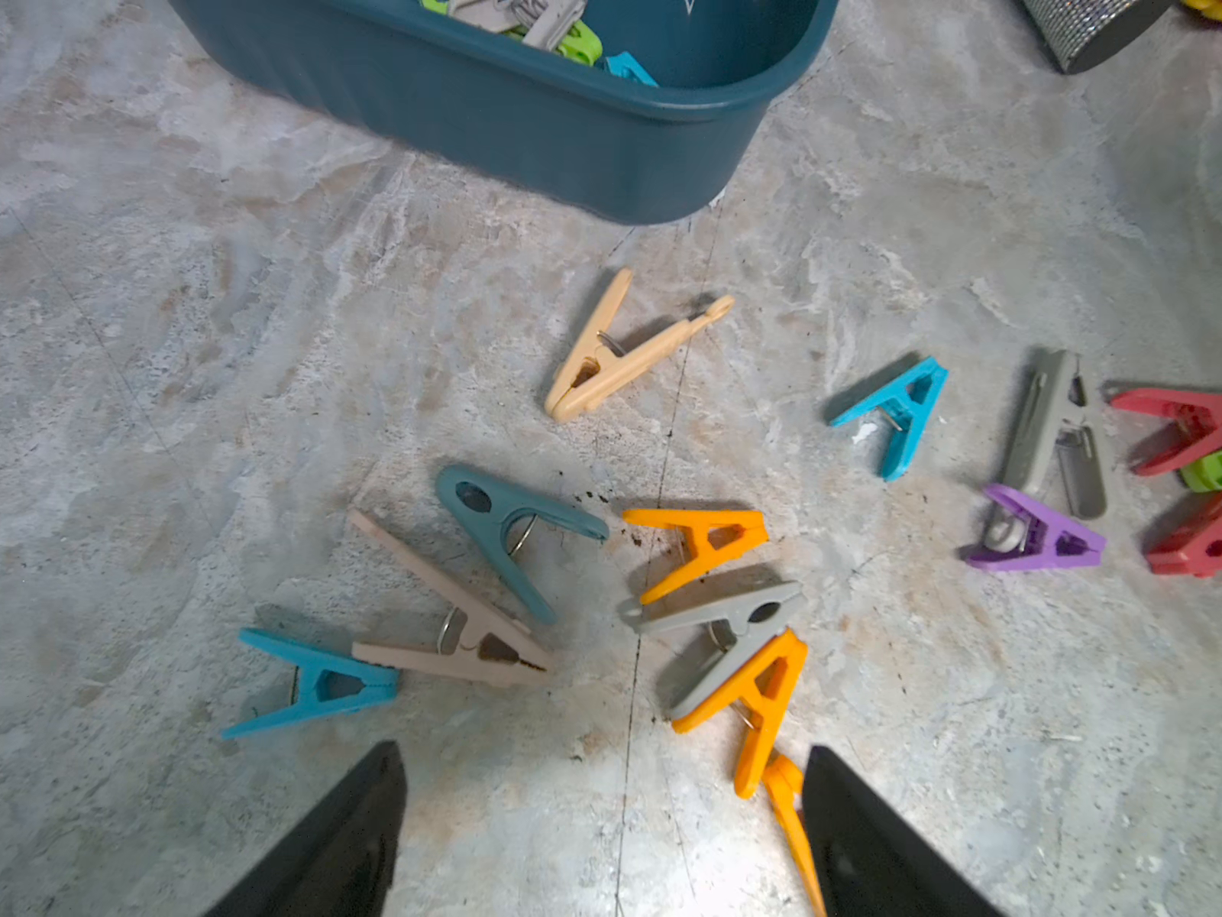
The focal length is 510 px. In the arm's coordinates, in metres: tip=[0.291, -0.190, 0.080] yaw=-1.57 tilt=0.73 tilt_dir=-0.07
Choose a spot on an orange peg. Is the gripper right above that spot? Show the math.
Orange peg: at (783, 795)
Going straight down, the gripper lands at: (589, 694)
Gap right in the image ≈ 0.059 m
Gap up in the image ≈ -0.027 m
Image right, in the arm's axes = (cos(yaw), sin(yaw)) = (cos(-1.57), sin(-1.57)) = (0.001, -1.000)
Image up, in the arm's axes = (-sin(yaw), cos(yaw)) = (1.000, 0.001)
Move = gap right · image right + gap up · image up = 0.059 · (0.001, -1.000) + (-0.027) · (1.000, 0.001) = (-0.027, -0.059) m
Goal = tip + move = (0.291, -0.190) + (-0.027, -0.059) = (0.264, -0.249) m
Distance to move = √((-0.027)² + (-0.059)²) = 0.065 m
Lined up (within 0.02 m)? 0.065 ≥ 0.02, so no
